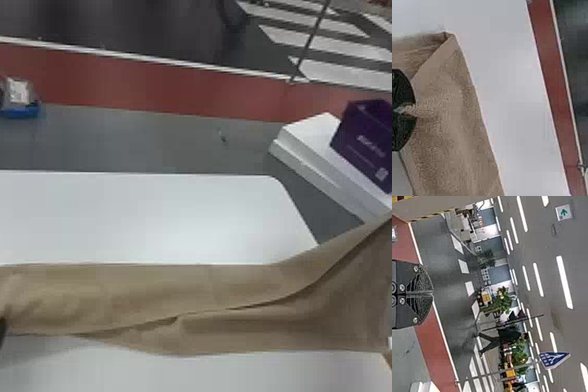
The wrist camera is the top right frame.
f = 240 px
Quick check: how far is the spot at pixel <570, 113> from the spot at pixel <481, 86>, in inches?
My estimate is 124.6in.
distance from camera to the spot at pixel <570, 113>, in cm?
Looks like 331.8cm.
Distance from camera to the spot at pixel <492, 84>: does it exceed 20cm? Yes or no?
yes
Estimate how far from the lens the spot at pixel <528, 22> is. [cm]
Approximately 49.7cm.
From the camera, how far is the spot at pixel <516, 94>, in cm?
Somewhere near 45.3cm.
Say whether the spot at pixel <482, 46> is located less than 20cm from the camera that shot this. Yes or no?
no
